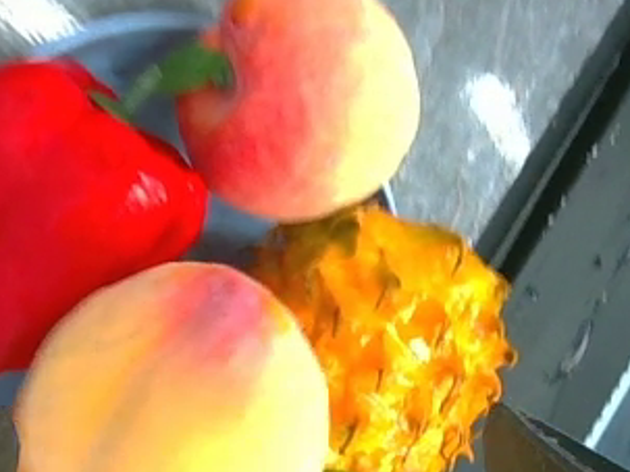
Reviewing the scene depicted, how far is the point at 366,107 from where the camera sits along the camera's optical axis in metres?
0.235

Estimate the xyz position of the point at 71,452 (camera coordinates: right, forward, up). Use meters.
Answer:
(-0.057, 0.184, -0.051)

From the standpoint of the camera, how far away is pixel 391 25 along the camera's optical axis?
25.0cm

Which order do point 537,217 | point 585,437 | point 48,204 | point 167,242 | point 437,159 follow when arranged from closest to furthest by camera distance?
1. point 48,204
2. point 167,242
3. point 437,159
4. point 537,217
5. point 585,437

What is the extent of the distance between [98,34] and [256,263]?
0.091 metres

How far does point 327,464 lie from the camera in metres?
0.244

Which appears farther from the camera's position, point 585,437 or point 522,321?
point 585,437

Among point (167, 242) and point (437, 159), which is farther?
point (437, 159)

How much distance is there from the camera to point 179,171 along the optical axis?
225 millimetres

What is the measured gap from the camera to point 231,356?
0.183m

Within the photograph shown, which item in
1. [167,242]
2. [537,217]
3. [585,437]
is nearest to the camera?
[167,242]

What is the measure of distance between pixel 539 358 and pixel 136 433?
11.96 inches

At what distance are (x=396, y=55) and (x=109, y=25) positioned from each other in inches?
3.47

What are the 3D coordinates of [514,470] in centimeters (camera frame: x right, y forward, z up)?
(3.3, 13.3, -3.9)

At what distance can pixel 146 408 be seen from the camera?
17.8 centimetres

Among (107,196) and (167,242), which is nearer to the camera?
(107,196)

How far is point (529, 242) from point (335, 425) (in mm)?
216

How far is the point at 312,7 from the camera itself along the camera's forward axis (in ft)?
0.759

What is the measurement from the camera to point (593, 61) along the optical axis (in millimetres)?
432

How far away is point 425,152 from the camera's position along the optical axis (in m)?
0.375

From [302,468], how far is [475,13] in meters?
0.252

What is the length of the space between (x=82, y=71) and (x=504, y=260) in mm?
250

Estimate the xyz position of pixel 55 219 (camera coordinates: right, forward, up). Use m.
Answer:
(-0.065, 0.202, 0.004)
